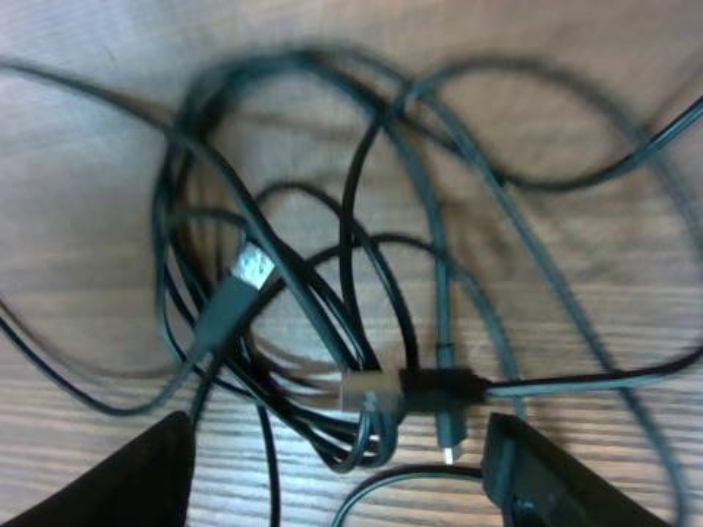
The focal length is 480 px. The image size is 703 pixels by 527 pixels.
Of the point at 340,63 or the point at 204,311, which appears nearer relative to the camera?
the point at 340,63

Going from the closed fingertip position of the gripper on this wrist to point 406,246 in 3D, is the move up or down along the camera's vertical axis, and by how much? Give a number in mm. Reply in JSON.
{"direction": "up", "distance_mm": 40}

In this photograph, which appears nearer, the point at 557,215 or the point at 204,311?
the point at 557,215

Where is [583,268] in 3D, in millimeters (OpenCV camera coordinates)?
(68, 2, 138)

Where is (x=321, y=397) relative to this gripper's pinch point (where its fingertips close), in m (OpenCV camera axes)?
(-0.010, 0.017, 0.088)

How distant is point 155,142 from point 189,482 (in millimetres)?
125

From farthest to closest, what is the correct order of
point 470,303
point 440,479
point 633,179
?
1. point 440,479
2. point 470,303
3. point 633,179

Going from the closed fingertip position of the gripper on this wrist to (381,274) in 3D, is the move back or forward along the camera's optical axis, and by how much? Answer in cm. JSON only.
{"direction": "forward", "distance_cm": 6.4}

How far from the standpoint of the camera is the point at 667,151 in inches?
4.85

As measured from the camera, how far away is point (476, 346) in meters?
0.156

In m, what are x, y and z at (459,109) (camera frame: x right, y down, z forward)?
(0.031, -0.044, 0.136)

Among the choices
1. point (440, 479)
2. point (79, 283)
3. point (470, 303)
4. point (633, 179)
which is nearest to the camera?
point (633, 179)

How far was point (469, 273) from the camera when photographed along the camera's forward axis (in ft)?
0.491

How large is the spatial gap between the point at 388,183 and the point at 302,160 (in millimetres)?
30

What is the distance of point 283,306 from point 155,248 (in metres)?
0.058

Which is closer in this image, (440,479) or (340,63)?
(340,63)

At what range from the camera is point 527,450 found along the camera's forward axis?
7.8 centimetres

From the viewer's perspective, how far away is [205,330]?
7.23 inches

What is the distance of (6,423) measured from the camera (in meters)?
0.258

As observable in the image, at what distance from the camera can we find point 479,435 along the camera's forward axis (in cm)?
16.6

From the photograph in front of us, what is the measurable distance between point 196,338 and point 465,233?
113mm

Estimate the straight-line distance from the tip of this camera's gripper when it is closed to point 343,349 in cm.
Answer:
5.9

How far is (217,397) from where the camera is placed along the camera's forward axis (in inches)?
7.87

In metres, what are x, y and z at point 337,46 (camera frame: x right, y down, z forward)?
(-0.004, -0.065, 0.142)

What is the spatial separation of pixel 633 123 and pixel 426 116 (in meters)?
0.054

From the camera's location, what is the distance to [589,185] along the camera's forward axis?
131 millimetres

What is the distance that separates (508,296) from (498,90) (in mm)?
61
